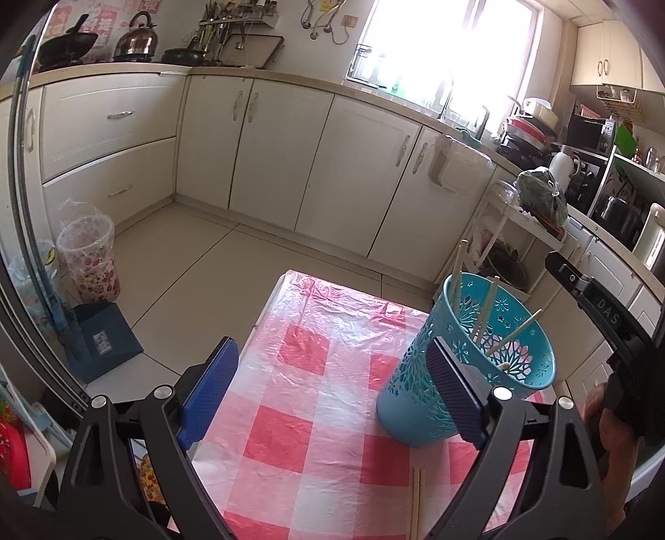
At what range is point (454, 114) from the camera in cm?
124.4

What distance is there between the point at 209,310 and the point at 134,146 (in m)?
0.81

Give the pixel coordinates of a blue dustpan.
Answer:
[103,336]

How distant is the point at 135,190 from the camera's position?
0.90 m

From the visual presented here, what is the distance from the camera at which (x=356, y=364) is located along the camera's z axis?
29.2 cm

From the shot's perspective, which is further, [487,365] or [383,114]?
[383,114]

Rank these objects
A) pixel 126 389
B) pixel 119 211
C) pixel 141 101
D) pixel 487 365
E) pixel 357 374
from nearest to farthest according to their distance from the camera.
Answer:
1. pixel 487 365
2. pixel 357 374
3. pixel 126 389
4. pixel 141 101
5. pixel 119 211

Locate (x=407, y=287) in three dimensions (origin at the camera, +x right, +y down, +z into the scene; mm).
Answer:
(397, 88, 1273)

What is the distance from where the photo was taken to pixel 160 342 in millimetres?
638

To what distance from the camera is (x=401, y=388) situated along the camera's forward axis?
0.21 meters

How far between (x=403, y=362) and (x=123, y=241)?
1.23 meters

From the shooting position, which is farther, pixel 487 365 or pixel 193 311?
pixel 193 311

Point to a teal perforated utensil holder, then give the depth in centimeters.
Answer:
(417,398), 18.9 centimeters

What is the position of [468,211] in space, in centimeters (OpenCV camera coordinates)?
(61.0, -26.0, 99.4)

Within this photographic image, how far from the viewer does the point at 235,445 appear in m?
0.17

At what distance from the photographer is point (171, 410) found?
62mm

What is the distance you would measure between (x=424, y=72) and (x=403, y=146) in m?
0.81

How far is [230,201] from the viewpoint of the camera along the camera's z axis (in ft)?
3.92

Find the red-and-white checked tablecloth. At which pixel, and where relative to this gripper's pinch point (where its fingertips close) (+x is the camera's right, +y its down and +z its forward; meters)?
[315, 416], offset (-0.015, 0.110, 0.095)

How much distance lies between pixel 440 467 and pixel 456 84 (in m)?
1.81

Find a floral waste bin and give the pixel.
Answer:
(88,258)
